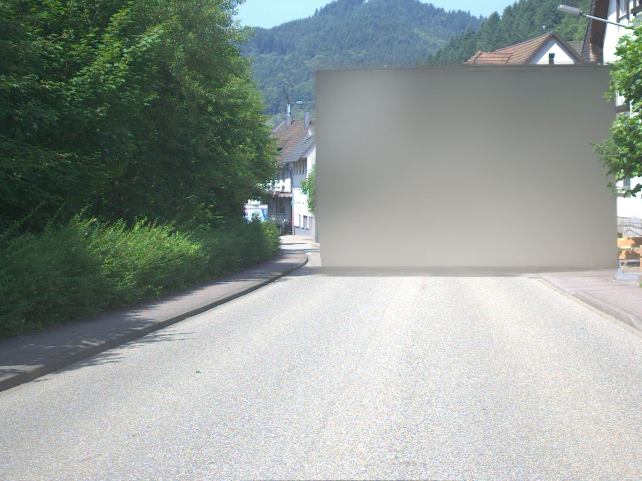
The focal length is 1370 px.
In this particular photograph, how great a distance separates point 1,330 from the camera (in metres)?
17.6

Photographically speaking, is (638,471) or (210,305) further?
(210,305)

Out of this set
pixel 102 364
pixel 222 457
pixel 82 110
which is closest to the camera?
pixel 222 457

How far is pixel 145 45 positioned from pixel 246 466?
24.4m

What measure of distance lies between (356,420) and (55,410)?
3171 millimetres

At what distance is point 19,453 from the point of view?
32.5 feet

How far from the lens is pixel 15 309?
59.7ft

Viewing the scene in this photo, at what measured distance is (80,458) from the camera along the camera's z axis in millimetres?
9537

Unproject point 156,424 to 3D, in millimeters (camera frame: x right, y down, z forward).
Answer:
(-1309, 1453, 10962)

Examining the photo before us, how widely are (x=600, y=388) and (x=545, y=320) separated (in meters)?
8.09

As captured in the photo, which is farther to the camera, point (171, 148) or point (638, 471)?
point (171, 148)

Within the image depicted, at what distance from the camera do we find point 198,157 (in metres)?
41.2

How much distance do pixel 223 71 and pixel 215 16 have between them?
4.98 feet

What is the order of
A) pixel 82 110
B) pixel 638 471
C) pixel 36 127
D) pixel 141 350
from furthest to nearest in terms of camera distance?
pixel 82 110
pixel 36 127
pixel 141 350
pixel 638 471

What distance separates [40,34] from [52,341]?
534 inches

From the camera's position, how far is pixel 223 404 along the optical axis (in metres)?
12.0

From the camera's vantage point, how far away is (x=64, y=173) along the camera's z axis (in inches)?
1188

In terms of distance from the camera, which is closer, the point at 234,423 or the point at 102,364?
the point at 234,423

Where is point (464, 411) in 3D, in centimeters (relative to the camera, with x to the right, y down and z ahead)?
(118, 139, 1126)

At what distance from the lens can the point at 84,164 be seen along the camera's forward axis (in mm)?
31282

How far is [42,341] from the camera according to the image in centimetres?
1823

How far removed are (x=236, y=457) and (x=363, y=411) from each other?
2.17m

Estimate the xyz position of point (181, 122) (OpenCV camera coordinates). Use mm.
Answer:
(-3684, -3103, 36217)
